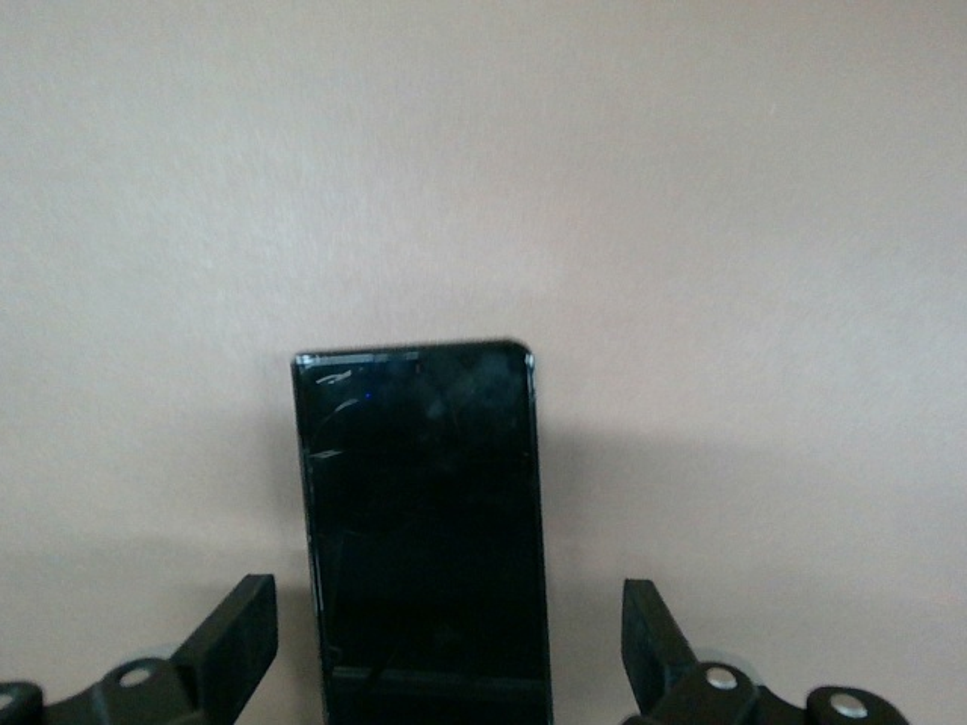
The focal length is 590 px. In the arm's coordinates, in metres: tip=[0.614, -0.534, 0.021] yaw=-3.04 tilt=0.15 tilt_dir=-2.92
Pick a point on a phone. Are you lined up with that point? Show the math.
Phone: at (417, 437)
Spot straight below the gripper: (447, 571)
Offset right in the picture ≈ -0.008 m
Offset up in the picture ≈ 0.041 m
Picture right, in the arm's axes = (cos(yaw), sin(yaw)) = (cos(-3.04), sin(-3.04)) = (-0.995, -0.101)
Picture up, in the arm's axes = (-sin(yaw), cos(yaw)) = (0.101, -0.995)
Move = offset right × picture right + offset up × picture up = -0.008 × (-0.995, -0.101) + 0.041 × (0.101, -0.995) = (0.012, -0.040) m
New position = tip + move = (0.614, -0.534) + (0.012, -0.040) = (0.626, -0.574) m
Length of the move = √(0.012² + (-0.040)²) = 0.042 m
Lined up (within 0.02 m)? 0.042 ≥ 0.02, so no
